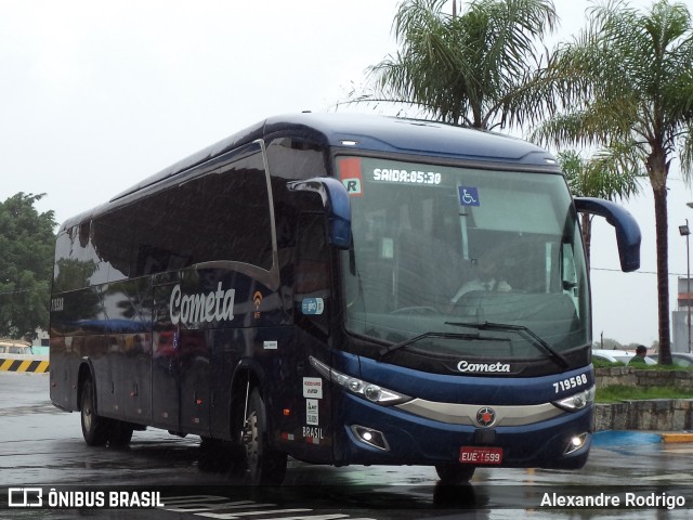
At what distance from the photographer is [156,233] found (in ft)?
54.4

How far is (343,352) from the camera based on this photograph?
35.9ft

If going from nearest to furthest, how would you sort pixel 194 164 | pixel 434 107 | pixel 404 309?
pixel 404 309, pixel 194 164, pixel 434 107

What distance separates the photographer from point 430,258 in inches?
445

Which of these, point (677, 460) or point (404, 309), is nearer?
point (404, 309)

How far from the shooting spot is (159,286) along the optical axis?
16172 millimetres

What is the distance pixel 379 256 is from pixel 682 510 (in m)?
3.21

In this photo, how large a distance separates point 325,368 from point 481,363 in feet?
4.19

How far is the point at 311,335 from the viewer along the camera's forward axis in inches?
451

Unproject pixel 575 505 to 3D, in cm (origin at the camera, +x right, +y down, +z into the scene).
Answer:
(192, 205, 1135)

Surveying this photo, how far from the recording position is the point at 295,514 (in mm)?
10438

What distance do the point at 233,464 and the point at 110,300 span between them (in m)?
3.83

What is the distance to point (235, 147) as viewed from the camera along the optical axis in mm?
13836

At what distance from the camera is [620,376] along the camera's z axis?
85.7ft

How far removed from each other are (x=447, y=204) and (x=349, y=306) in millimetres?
1325

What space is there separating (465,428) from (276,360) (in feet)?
6.66

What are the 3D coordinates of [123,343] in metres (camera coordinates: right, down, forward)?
(-2.90, 1.10, 17.70)

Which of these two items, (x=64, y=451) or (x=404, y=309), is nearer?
(x=404, y=309)

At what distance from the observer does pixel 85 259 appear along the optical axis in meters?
20.4

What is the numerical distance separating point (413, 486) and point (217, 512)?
10.1 ft

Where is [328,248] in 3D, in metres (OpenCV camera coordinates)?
(-0.15, -0.09, 11.23)

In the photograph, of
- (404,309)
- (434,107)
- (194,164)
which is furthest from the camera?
(434,107)
